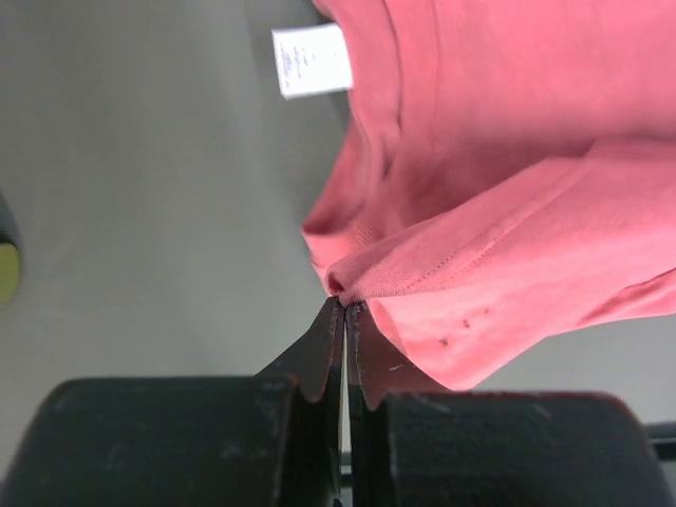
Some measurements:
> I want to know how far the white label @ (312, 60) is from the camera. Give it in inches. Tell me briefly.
Measured from the camera, the white label @ (312, 60) is 7.1 inches away.
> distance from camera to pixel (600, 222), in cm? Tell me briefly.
From the lens, pixel (600, 222) is about 18.3 centimeters away.
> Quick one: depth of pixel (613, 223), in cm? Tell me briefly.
Pixel (613, 223) sits 18.3 centimeters from the camera.
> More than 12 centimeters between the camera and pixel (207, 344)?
Yes
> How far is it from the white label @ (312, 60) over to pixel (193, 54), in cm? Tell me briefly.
The straight-line distance between the white label @ (312, 60) and pixel (193, 54) is 6.8 centimeters.
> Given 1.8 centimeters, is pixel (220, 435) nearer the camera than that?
No
